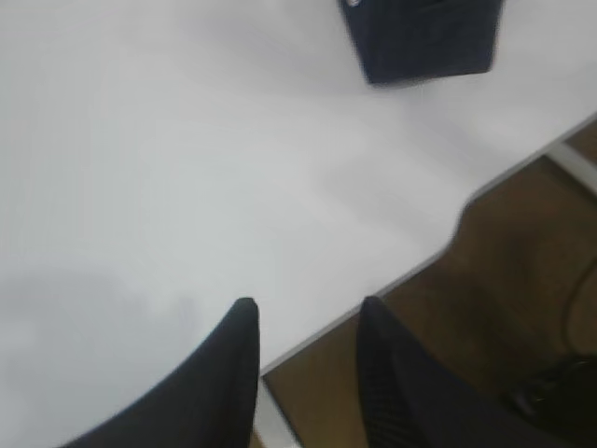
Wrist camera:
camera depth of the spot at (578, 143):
15.1 inches
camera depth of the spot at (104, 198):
17.3 inches
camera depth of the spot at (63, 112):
19.9 inches
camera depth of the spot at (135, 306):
15.0 inches
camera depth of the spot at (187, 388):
3.0 inches
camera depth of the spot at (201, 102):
18.8 inches
